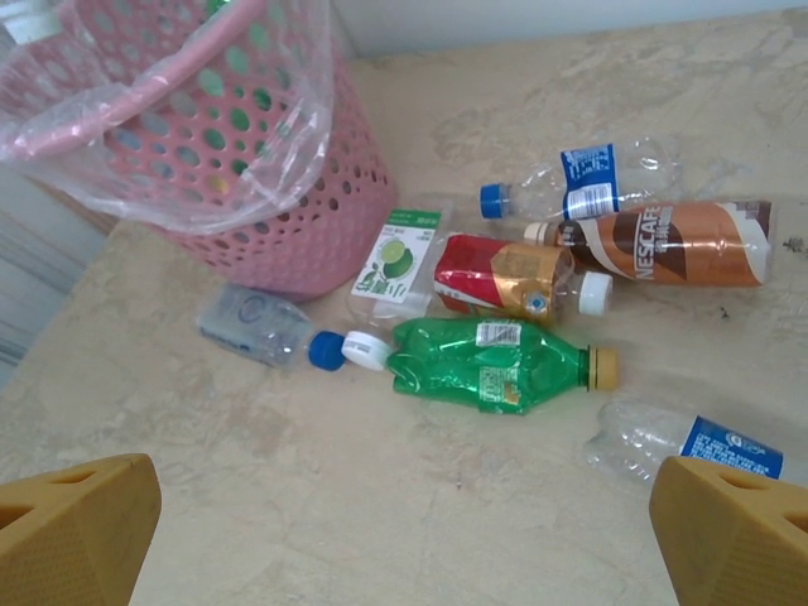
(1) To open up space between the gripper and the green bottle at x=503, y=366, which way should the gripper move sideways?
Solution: Left.
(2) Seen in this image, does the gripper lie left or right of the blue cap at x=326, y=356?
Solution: Right.
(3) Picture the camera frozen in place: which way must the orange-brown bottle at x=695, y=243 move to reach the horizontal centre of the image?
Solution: Left.
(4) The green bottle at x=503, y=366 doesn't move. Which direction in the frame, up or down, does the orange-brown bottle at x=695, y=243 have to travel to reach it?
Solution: Down.
